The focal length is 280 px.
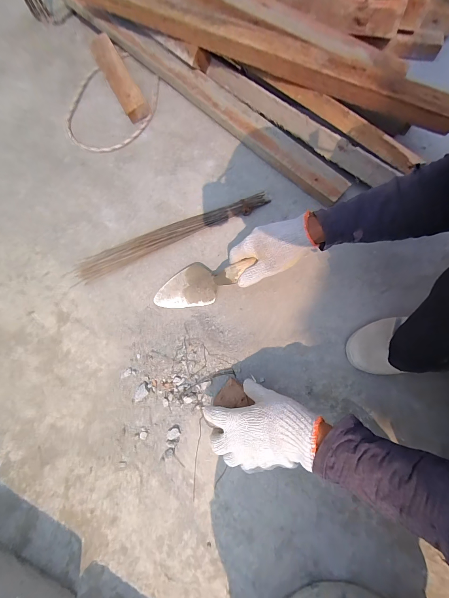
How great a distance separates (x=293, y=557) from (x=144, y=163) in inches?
31.60

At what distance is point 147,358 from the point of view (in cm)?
51.4

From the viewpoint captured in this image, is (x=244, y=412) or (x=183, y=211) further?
(x=183, y=211)

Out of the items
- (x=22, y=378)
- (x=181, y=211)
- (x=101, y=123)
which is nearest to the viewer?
(x=22, y=378)

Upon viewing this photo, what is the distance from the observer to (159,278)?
560mm

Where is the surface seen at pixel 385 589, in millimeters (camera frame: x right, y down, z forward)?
(232, 419, 396)

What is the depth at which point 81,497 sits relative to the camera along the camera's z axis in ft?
1.460

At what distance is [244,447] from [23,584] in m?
0.365

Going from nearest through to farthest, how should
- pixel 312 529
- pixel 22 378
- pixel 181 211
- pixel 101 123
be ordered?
1. pixel 312 529
2. pixel 22 378
3. pixel 181 211
4. pixel 101 123

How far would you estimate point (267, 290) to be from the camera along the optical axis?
0.547 metres

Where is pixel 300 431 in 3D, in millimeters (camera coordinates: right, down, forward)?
(90, 157, 325)

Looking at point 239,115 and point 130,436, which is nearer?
point 130,436

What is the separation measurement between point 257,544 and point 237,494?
0.235ft

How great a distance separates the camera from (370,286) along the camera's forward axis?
0.542m

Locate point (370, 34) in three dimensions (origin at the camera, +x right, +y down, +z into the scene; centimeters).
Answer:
(35.3, -63.7, 66.4)

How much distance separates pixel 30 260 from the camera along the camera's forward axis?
1.921ft

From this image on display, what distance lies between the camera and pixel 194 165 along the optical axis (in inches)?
25.35

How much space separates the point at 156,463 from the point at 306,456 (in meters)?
0.265

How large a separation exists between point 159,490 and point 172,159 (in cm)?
67.1

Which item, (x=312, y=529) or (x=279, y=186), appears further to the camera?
(x=279, y=186)

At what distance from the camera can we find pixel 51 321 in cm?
54.2

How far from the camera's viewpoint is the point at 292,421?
336mm

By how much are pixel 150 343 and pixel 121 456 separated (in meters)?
0.194
